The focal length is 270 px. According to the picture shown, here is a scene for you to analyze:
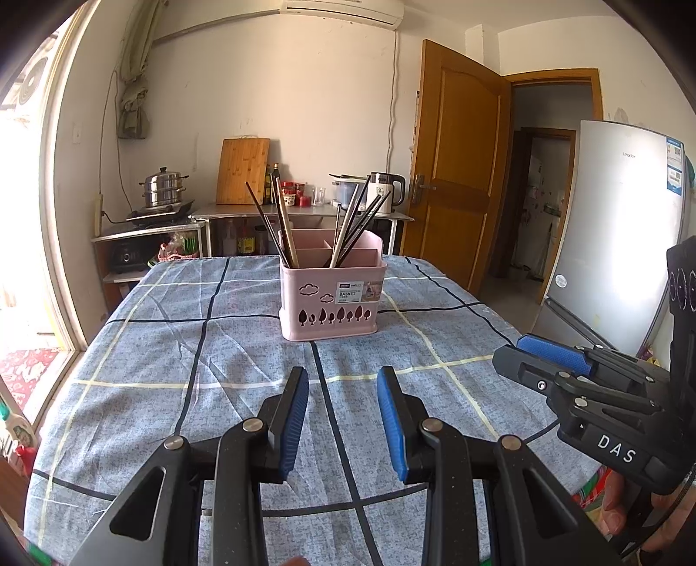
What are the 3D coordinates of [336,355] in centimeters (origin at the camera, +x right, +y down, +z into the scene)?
(-1.1, 6.7, 35.1)

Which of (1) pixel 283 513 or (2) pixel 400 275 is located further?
(2) pixel 400 275

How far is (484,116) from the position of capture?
4.199 ft

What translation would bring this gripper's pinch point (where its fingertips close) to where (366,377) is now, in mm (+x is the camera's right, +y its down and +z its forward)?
(27, 55, 193)

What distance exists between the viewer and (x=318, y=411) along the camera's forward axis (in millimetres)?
268

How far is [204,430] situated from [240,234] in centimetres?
150.5

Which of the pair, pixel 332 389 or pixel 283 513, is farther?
pixel 332 389

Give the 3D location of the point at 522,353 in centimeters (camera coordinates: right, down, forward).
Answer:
(10.1, 2.7, 12.7)

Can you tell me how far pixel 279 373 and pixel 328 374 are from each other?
59 mm

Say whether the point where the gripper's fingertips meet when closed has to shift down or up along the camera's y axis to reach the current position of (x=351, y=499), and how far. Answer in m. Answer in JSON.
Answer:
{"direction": "down", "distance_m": 0.128}

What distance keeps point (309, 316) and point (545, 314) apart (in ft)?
3.254

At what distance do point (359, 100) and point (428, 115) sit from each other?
0.499 metres

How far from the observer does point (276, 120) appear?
4.461ft

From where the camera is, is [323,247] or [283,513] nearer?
[283,513]

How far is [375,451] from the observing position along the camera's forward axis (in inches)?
9.00

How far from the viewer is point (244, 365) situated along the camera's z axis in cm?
31.4

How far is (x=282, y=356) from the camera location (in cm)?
33.8

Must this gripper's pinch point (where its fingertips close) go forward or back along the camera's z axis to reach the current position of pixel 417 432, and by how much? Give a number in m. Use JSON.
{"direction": "back", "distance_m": 0.055}

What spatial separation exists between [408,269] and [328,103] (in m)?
1.423

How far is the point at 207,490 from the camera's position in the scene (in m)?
0.161

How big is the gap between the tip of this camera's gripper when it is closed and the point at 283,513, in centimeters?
14.4

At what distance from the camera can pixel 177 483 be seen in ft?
0.158

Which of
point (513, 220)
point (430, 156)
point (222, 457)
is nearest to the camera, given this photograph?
point (222, 457)

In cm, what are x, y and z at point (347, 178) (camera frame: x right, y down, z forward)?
(1.3, -73.8, 144.6)

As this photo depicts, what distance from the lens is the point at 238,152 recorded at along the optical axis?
136.3 centimetres

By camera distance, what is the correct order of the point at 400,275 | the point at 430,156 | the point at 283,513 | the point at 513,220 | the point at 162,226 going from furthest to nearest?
the point at 513,220
the point at 430,156
the point at 162,226
the point at 400,275
the point at 283,513

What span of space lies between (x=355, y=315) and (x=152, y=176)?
4.688 ft
